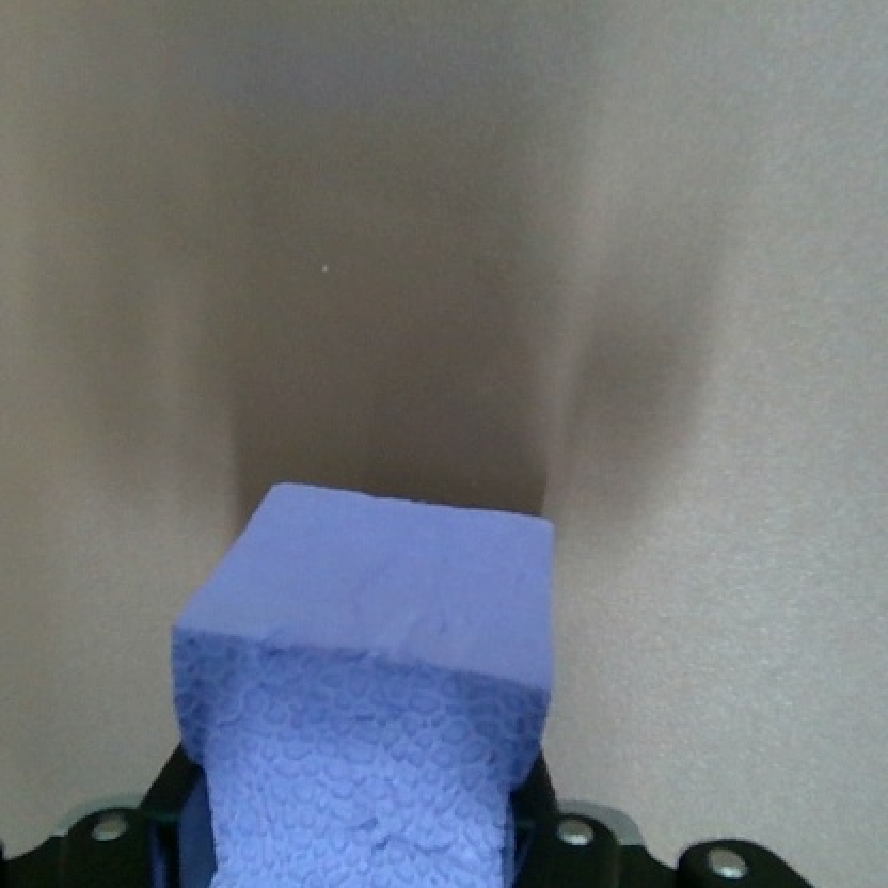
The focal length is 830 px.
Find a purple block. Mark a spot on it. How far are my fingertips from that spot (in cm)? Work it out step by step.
Where the fingertips would meet: pixel (364, 787), depth ≈ 16.4 cm
Purple block: pixel (363, 645), depth ≈ 11.9 cm
Ahead = object depth − fingertip depth = 11.9 − 16.4 = -4.5 cm
Right of the fingertips ≈ 0.3 cm
Down from the fingertips ≈ -3.8 cm
Straight-line distance = √(ahead² + right² + down²) = √((-4.5)² + 0.3² + (-3.8)²) = 5.9 cm
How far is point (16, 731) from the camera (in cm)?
23.3
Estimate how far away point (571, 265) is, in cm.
16.5
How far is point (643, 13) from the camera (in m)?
0.15
